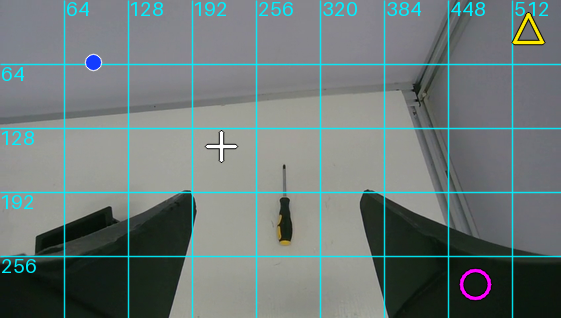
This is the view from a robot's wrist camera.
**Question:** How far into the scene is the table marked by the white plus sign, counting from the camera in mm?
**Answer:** The table marked by the white plus sign sits about 594 mm away.

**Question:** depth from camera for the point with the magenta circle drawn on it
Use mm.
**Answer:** Approximately 62 mm.

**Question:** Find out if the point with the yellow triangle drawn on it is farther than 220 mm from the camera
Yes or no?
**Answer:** Yes.

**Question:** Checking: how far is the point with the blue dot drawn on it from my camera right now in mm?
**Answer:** About 565 mm from the camera.

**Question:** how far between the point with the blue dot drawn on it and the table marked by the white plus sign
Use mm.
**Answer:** Best guess: 306 mm.

